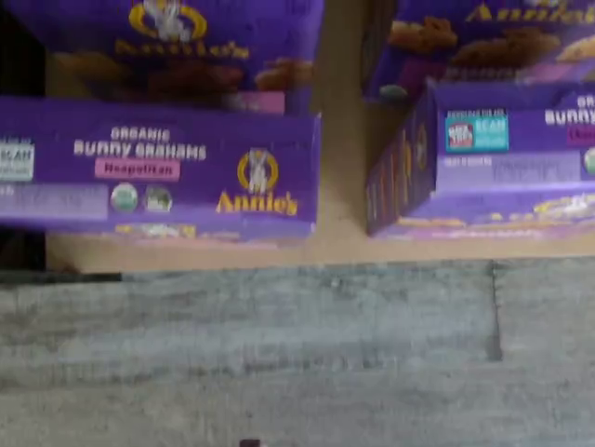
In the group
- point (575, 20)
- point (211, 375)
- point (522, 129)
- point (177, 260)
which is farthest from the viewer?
point (211, 375)

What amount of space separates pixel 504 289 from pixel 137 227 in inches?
13.81

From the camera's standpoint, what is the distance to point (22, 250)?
39.0 centimetres

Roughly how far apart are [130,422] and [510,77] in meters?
0.392

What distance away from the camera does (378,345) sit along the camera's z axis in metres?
0.478

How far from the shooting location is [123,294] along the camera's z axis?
481mm

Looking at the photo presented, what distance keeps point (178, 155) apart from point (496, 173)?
12.3 centimetres

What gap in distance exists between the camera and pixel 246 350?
476 mm

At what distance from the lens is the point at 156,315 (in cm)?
47.9

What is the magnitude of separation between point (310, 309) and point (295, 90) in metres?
0.209

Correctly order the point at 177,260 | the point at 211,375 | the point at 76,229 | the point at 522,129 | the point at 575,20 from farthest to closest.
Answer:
1. the point at 211,375
2. the point at 177,260
3. the point at 575,20
4. the point at 76,229
5. the point at 522,129

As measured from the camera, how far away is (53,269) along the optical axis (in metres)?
0.408

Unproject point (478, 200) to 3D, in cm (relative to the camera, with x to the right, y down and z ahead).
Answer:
(7.3, -1.4, 23.6)

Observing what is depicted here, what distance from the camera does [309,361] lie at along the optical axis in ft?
1.559

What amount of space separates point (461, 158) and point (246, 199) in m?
0.085

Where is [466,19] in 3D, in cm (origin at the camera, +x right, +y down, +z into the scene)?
(8.3, -11.1, 29.2)

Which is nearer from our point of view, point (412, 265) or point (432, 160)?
point (432, 160)

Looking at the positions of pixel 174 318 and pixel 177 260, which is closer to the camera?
pixel 177 260

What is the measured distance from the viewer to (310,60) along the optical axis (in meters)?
0.292

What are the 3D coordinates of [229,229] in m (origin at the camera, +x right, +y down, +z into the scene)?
(-0.034, -0.002, 0.249)

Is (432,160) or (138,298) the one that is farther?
(138,298)

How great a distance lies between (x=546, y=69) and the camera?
35.3 cm

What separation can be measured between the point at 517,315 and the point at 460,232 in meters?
0.179
